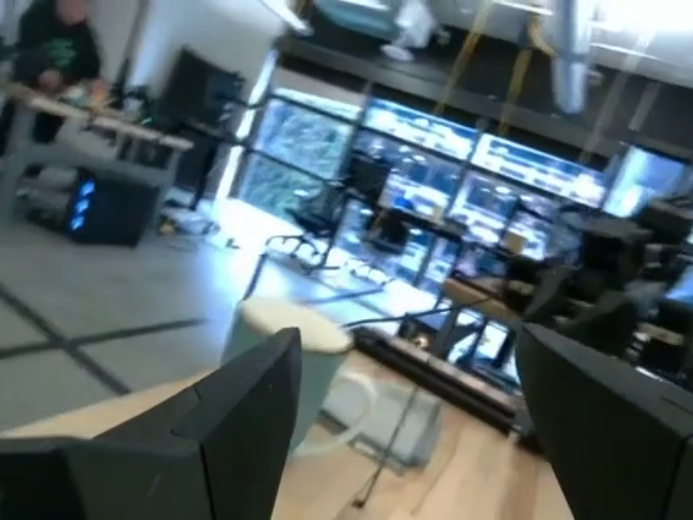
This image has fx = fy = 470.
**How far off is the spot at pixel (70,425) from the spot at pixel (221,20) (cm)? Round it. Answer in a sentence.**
The actual distance between the spot at pixel (221,20) and the spot at pixel (70,425) is close to 527 cm.

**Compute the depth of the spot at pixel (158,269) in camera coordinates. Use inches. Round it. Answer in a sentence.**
From the viewpoint of this photo, the spot at pixel (158,269) is 139 in away.

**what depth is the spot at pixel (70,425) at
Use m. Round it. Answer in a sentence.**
The range from the camera to the spot at pixel (70,425) is 0.35 m.

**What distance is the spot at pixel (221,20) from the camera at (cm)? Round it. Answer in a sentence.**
The distance from the camera to the spot at pixel (221,20) is 483 cm.

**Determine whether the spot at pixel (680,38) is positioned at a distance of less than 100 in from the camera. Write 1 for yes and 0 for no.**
0

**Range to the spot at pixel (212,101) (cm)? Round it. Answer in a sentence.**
From the viewpoint of this photo, the spot at pixel (212,101) is 467 cm away.

